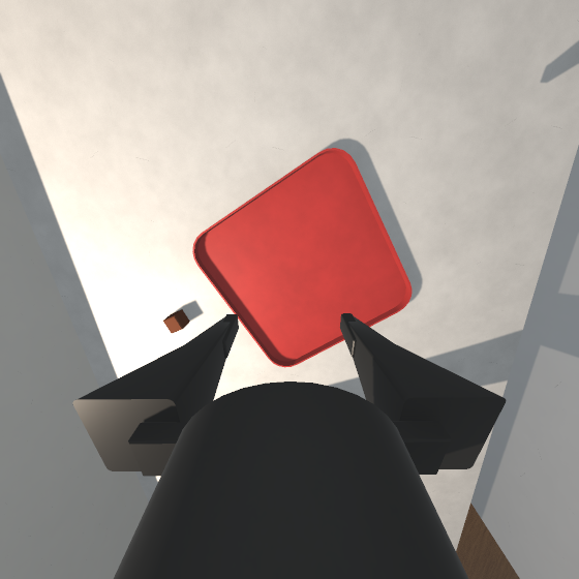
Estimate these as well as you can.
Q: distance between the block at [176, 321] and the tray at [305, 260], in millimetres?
Close to 218 mm.

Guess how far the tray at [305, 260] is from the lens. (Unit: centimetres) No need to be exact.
The camera is 33 cm from the tray at [305, 260].

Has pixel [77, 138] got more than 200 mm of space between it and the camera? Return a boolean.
true

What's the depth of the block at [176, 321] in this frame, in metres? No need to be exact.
Looks like 0.33 m.

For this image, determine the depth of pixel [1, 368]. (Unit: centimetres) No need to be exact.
36 cm or so.

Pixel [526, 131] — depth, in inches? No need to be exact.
11 in.

